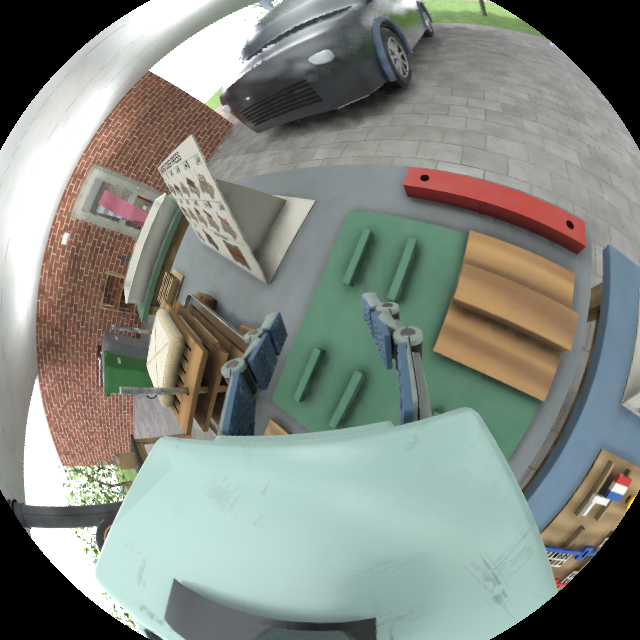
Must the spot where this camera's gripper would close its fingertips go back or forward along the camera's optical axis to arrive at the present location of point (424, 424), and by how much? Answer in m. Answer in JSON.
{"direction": "back", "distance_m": 0.130}

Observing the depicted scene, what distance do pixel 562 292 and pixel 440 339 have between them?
182 mm

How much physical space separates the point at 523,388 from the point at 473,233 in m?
0.199

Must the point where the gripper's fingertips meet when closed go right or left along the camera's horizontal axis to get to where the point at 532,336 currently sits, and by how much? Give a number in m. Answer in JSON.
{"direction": "right", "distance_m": 0.235}

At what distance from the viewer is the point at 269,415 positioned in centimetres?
36.9

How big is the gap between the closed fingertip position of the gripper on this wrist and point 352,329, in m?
0.142

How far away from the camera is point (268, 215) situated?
419mm

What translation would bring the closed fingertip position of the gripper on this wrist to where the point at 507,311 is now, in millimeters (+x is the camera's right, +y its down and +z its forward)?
(193, -13, -2)

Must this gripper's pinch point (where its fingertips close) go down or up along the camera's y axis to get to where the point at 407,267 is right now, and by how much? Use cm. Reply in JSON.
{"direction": "up", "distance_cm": 7.2}

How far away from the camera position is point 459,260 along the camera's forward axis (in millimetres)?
238

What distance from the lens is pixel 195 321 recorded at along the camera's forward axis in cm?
39.1

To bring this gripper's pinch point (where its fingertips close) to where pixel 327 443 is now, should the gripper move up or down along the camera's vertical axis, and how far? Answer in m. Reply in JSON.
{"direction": "down", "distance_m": 0.023}

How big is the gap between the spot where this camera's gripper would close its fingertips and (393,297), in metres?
0.134

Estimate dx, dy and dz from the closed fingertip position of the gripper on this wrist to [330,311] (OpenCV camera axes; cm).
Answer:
(1.4, -1.7, 15.8)

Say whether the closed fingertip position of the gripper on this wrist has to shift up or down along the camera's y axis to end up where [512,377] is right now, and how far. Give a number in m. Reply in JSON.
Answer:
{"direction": "down", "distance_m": 0.060}

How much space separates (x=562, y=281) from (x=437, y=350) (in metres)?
0.198

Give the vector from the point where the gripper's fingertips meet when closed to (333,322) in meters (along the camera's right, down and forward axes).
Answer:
(0.018, -0.001, 0.153)

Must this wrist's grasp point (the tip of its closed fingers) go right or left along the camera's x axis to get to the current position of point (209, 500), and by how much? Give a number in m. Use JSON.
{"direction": "left", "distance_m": 0.025}

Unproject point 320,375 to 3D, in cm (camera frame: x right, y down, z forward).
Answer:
(0.1, 8.3, 32.1)

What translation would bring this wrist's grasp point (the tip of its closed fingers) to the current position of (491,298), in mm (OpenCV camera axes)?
(178, -27, 9)
